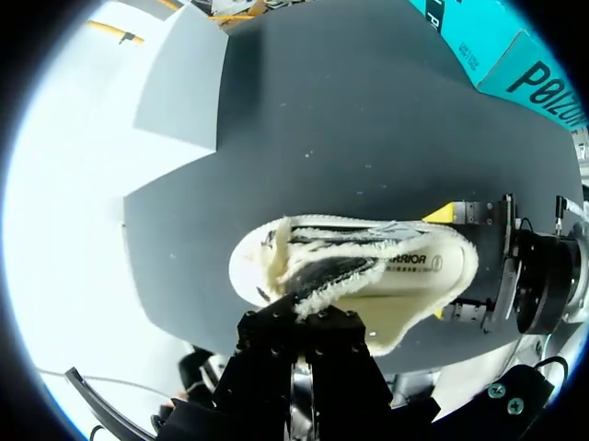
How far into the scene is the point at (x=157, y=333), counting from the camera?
104.4 cm

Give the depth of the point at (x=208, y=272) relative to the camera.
27.9 cm

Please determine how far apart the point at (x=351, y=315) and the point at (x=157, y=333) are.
169.6 cm

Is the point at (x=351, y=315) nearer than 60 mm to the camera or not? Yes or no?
no

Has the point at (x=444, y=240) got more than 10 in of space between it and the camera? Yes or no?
no

